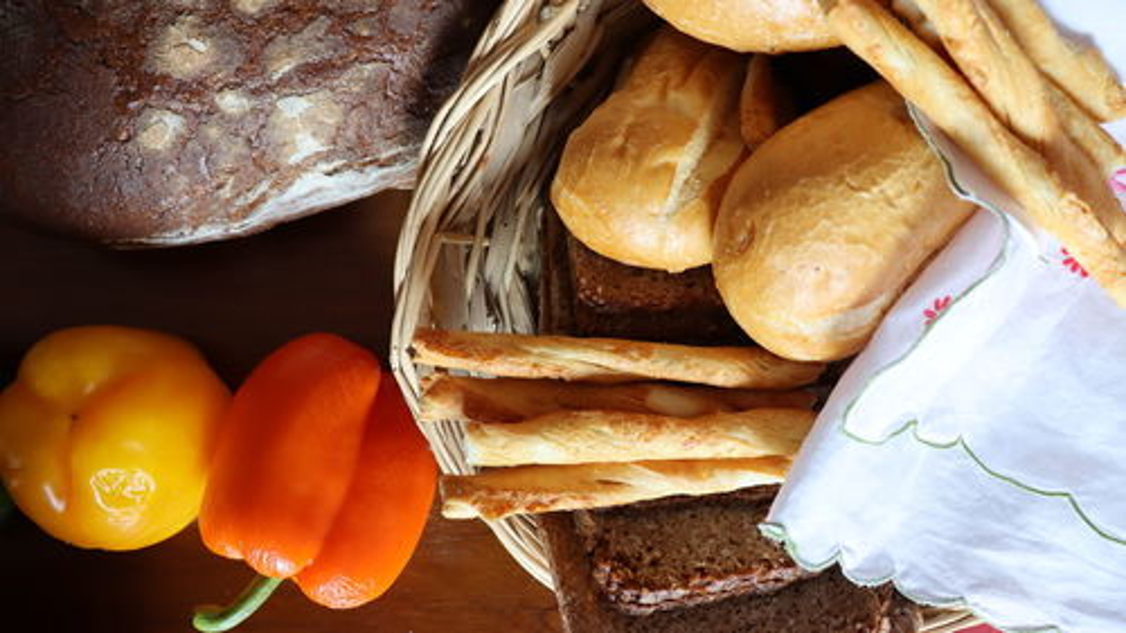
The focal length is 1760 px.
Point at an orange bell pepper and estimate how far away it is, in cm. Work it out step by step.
Pixel: (316, 478)
Edge pixels: (237, 622), (345, 341)
Apparent size = sqrt((345 - 237)**2 + (622 - 341)**2) = 301 px
Actual size ~ 13.9 cm
Distance from the camera = focal length * actual size / apparent size = 1760 * 13.9 / 301 = 81.3 cm
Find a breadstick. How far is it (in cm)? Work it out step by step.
Pixel: (609, 361)
Edge pixels: (415, 348), (820, 370)
Apparent size = sqrt((820 - 415)**2 + (370 - 348)**2) = 406 px
Actual size ~ 15.7 cm
Distance from the camera = focal length * actual size / apparent size = 1760 * 15.7 / 406 = 68.1 cm
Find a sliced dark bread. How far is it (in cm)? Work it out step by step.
Pixel: (681, 562)
Edge pixels: (591, 555), (809, 573)
Apparent size = sqrt((809 - 591)**2 + (573 - 555)**2) = 219 px
Actual size ~ 8.9 cm
Distance from the camera = focal length * actual size / apparent size = 1760 * 8.9 / 219 = 71.5 cm
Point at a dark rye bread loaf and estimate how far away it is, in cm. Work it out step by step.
Pixel: (721, 613)
Edge pixels: (555, 582), (915, 622)
Apparent size = sqrt((915 - 555)**2 + (622 - 582)**2) = 362 px
Actual size ~ 14.7 cm
Distance from the camera = focal length * actual size / apparent size = 1760 * 14.7 / 362 = 71.5 cm
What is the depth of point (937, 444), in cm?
63.2
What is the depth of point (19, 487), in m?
0.821
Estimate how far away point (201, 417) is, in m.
0.834
